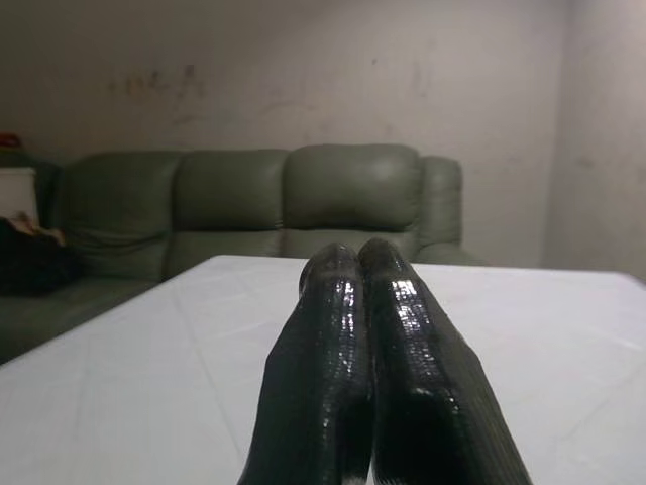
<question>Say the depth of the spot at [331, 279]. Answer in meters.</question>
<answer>0.075 meters</answer>
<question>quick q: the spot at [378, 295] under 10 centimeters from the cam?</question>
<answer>yes</answer>
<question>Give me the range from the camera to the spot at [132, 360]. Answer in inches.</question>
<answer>16.9 inches</answer>
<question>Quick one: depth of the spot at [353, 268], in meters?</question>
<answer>0.083 meters</answer>
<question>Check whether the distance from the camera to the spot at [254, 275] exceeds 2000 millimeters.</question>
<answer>no</answer>
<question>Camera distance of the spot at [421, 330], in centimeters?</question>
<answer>6.5 centimeters</answer>
